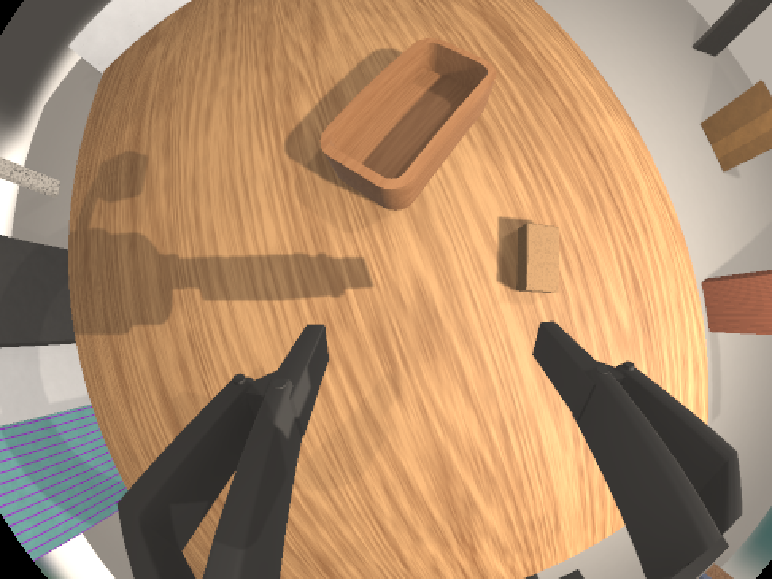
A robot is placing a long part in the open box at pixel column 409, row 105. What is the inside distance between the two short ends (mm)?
148 mm.
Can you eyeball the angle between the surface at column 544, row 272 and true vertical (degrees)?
90°.
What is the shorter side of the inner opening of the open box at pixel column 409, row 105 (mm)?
68 mm.
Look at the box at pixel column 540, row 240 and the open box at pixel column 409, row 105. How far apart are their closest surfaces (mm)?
89 mm.
